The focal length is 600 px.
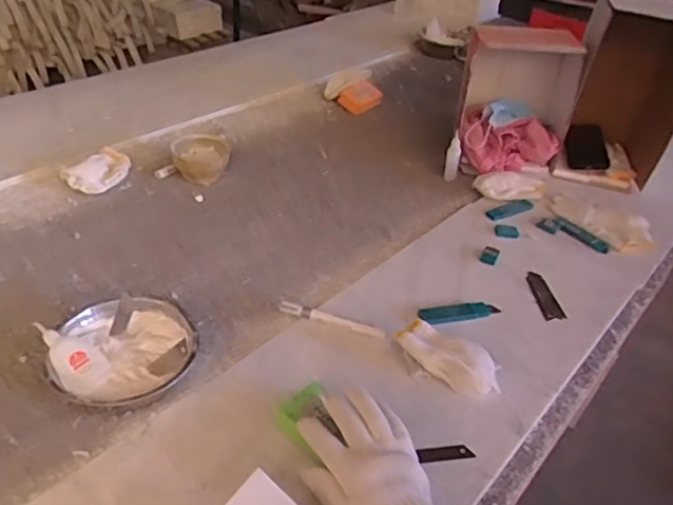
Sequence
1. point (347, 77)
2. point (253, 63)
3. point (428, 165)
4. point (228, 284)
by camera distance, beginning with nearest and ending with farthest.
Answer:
point (228, 284) < point (428, 165) < point (347, 77) < point (253, 63)

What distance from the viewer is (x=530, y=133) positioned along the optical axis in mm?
1161

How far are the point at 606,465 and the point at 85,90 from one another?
1663 millimetres

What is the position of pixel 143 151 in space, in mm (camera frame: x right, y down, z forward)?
(-351, -184, 1087)

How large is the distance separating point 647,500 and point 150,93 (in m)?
1.663

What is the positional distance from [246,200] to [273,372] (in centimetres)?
38.9

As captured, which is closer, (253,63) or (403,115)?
(403,115)

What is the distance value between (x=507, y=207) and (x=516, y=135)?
17.9 cm

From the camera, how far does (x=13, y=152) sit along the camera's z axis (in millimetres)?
1034

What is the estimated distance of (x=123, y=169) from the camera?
1.002 meters

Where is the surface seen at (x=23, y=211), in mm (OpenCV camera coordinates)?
(-481, -62, 916)

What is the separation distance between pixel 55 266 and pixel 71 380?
0.249m

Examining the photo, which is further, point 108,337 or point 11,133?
point 11,133

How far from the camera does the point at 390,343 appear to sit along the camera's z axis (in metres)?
0.749

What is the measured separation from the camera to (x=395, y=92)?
4.705 feet

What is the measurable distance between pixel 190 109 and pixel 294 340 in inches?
29.72

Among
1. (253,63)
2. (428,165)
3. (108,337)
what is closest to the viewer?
(108,337)

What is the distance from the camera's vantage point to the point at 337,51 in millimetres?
1698

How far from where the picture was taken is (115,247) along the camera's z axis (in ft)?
2.847

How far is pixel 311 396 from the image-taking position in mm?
641

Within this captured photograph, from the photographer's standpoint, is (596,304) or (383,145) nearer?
(596,304)

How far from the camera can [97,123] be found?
1153 mm

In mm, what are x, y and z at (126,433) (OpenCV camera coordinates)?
(-222, 191, 628)
